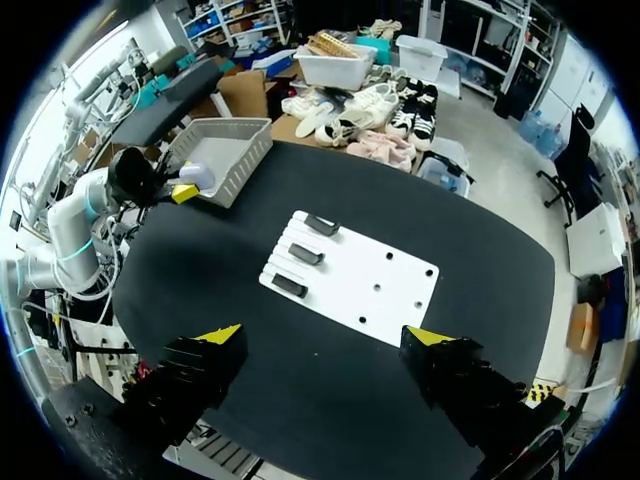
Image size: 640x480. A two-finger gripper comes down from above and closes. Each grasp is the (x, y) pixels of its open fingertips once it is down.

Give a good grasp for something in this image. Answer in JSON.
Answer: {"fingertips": [[287, 297], [297, 276]]}

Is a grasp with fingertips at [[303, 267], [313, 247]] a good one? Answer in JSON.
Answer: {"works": true}

